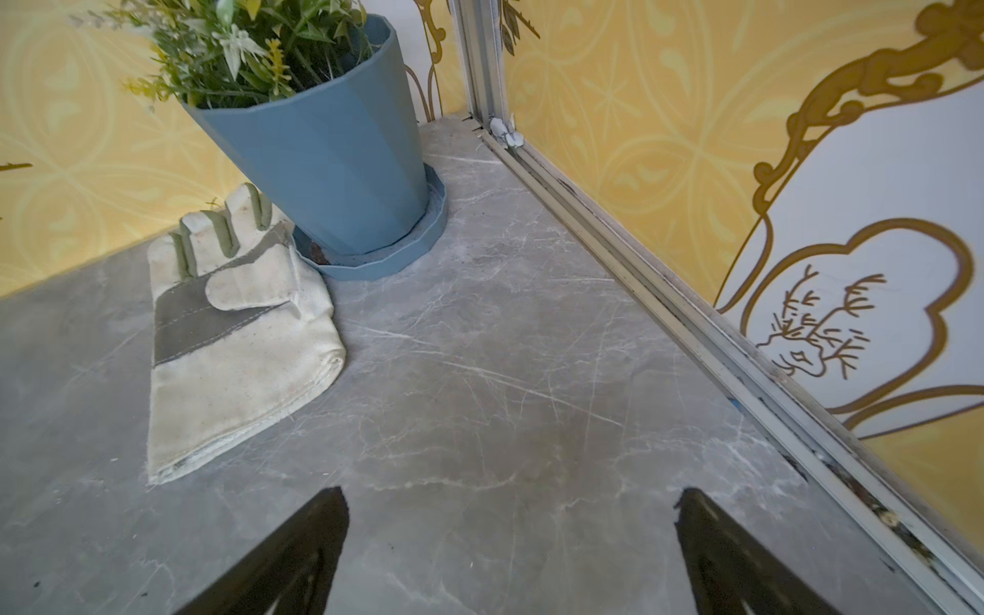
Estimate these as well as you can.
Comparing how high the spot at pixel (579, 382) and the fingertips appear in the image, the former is higher.
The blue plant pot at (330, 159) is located 21.4 centimeters from the end effector's fingertips.
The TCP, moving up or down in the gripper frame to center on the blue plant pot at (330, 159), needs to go 7.0 centimeters up.
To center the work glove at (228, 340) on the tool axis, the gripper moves 21.0 centimeters left and 4.8 centimeters down.
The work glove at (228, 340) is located 26.8 centimeters from the end effector's fingertips.
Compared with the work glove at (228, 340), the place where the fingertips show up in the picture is lower.
